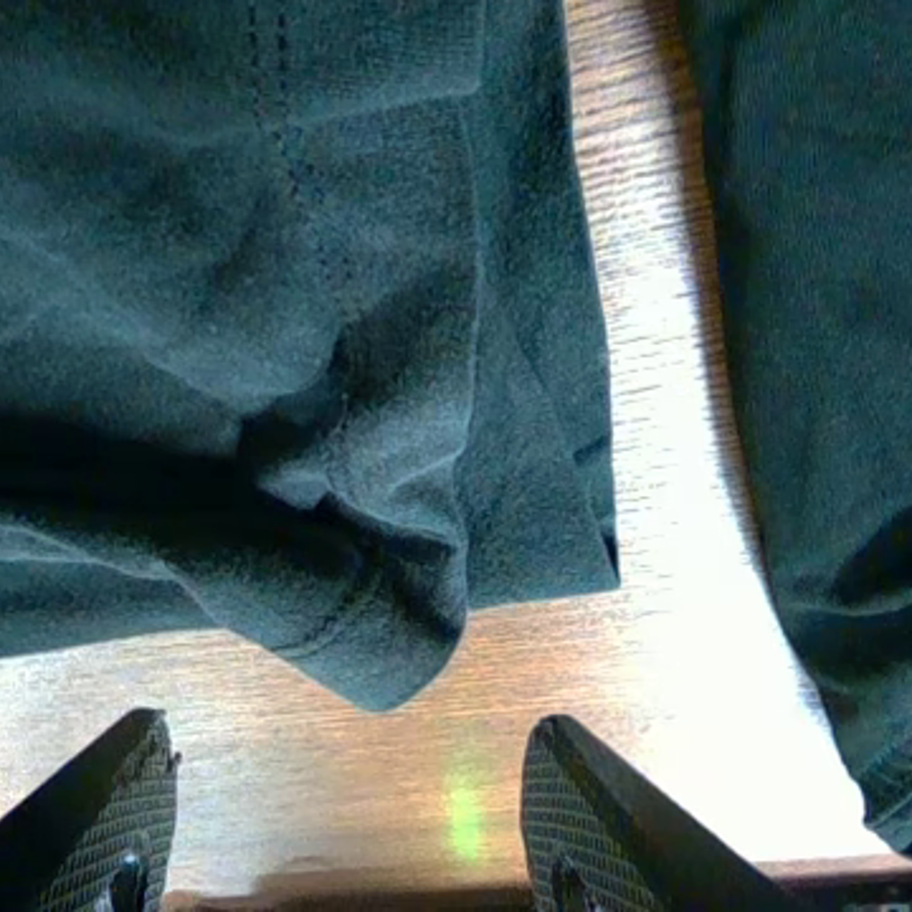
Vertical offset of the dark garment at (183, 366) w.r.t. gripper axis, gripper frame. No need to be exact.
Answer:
0.03 metres up
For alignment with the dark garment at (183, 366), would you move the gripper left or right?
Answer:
Left
